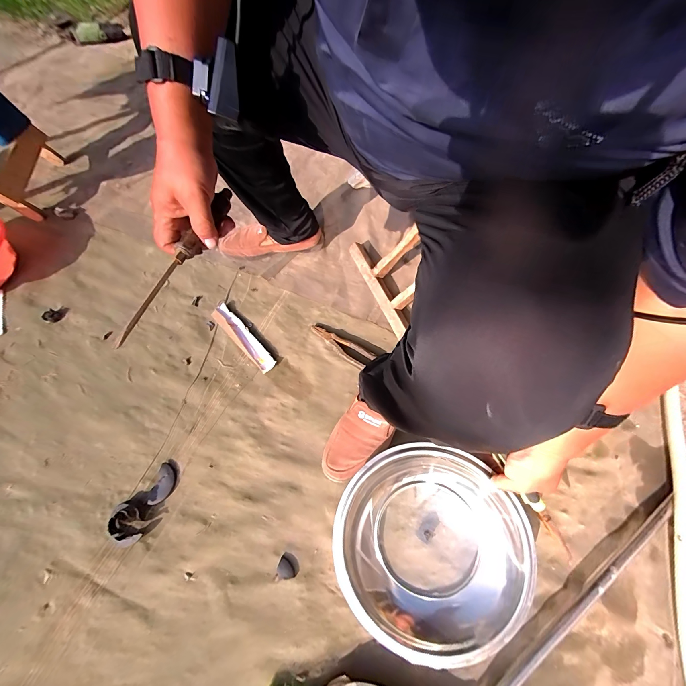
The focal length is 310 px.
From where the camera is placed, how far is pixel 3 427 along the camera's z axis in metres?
0.561

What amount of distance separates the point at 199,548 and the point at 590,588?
0.607 meters

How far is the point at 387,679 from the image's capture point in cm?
42.7

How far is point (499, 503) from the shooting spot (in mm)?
463

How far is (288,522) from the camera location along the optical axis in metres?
0.521

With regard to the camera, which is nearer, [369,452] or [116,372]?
[369,452]

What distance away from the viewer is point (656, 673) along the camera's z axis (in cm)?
42.7

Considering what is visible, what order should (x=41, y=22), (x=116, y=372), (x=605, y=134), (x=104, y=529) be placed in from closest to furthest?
1. (x=605, y=134)
2. (x=104, y=529)
3. (x=116, y=372)
4. (x=41, y=22)

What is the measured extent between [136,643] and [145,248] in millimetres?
782

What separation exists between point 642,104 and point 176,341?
0.728m

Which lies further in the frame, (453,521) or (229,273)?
(229,273)

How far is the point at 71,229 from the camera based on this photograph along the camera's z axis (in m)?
0.789

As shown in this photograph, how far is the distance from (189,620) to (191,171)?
0.605 meters

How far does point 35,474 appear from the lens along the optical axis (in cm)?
53.3

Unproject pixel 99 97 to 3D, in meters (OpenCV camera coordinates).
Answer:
(-0.867, -0.874, 1.095)

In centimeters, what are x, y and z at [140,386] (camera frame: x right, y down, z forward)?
(-41.0, 8.9, 62.4)

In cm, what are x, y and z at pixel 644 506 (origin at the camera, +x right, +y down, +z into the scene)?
(51.9, 28.1, 52.8)

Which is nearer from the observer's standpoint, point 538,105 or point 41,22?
point 538,105

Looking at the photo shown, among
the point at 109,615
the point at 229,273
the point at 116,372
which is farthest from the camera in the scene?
the point at 229,273

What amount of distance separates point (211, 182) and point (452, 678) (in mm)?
728

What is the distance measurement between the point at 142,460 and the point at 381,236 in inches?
29.05

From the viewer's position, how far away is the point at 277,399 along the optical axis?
2.025ft

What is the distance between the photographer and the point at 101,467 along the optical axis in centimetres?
53.9
